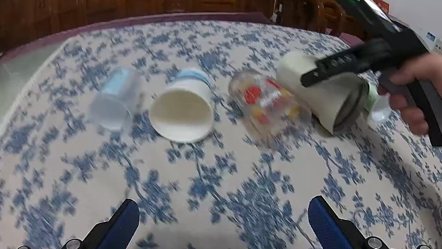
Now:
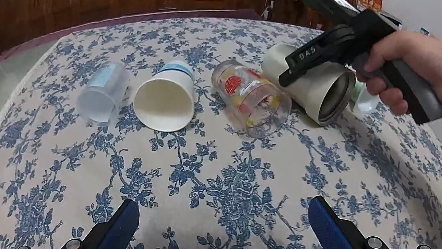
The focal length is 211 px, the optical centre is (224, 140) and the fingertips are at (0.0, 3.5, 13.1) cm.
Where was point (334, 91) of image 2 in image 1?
[348, 101]
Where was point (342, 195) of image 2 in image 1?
[358, 208]
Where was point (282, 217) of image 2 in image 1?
[302, 231]
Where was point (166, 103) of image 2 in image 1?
[183, 113]
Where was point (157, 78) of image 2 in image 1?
[175, 87]
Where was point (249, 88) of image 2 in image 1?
[270, 99]
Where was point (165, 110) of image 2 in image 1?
[182, 120]
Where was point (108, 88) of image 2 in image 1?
[121, 95]
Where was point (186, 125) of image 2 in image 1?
[203, 136]
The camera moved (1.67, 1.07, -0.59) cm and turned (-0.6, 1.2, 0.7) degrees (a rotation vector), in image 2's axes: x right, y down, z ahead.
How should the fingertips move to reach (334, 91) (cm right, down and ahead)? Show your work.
Match in image 1: (348, 101)
Lens distortion: too large to triangulate
Depth ≈ 28.6 cm
Right of the camera ≈ 16.8 cm
Down from the camera ≈ -7.4 cm
From the fingertips = (right, down, depth) − fingertips = (16.8, -7.4, 28.6) − (0.0, 3.5, 13.1) = (16.8, -10.9, 15.5) cm
If I closed now, would that point be between the fingertips? no
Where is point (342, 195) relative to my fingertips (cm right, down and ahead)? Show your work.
Match in image 1: (358, 208)
Lens distortion: too large to triangulate
Depth ≈ 21.0 cm
Right of the camera ≈ 13.6 cm
Down from the camera ≈ 6.4 cm
From the fingertips = (right, down, depth) − fingertips = (13.6, 6.4, 21.0) − (0.0, 3.5, 13.1) = (13.6, 2.9, 7.9) cm
If I closed now, would that point be between the fingertips? no
